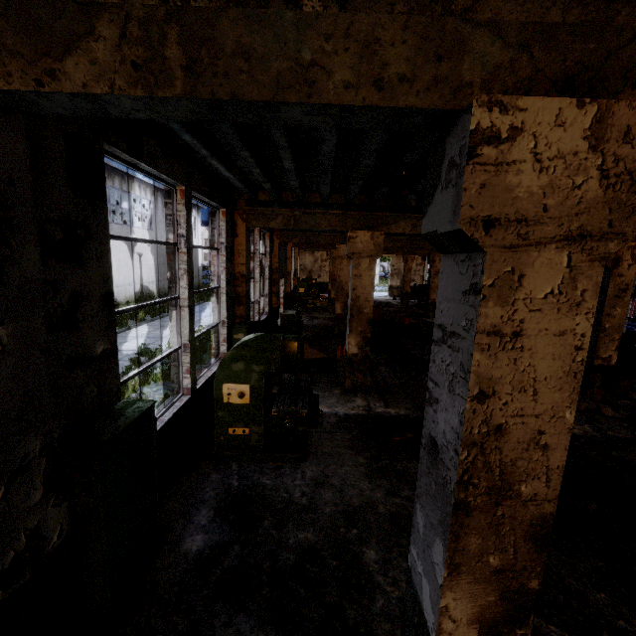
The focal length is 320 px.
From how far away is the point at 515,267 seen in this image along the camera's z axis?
1460 mm

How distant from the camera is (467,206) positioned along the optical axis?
1414mm

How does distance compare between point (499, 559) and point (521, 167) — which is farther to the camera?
point (499, 559)

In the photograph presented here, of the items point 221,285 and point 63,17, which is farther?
point 221,285

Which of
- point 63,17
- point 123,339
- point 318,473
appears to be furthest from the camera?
point 123,339

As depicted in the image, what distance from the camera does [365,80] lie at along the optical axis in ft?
4.67

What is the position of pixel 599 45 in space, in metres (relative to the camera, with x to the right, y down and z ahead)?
(1.19, -1.15, 1.34)

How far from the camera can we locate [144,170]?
3715 millimetres

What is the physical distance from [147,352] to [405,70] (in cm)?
1094

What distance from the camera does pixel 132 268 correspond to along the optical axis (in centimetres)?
2041

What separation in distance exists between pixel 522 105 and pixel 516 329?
967mm

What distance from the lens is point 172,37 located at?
4.46 feet

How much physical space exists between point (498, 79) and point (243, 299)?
6669 mm

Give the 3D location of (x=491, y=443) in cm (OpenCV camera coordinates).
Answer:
(88, 64, 162)

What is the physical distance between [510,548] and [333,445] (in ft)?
13.6

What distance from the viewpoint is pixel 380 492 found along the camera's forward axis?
4.55 m

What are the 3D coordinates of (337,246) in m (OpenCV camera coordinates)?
(0.80, -2.94, 13.16)

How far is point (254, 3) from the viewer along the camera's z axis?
1.29 meters

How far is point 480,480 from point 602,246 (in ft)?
4.16

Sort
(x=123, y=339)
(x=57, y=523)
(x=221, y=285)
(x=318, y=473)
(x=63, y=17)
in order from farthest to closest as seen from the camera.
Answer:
(x=123, y=339) → (x=221, y=285) → (x=318, y=473) → (x=57, y=523) → (x=63, y=17)

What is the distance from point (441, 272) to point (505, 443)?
1.00 m

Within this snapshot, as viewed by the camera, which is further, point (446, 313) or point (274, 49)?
point (446, 313)

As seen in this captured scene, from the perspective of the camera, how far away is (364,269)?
739 cm
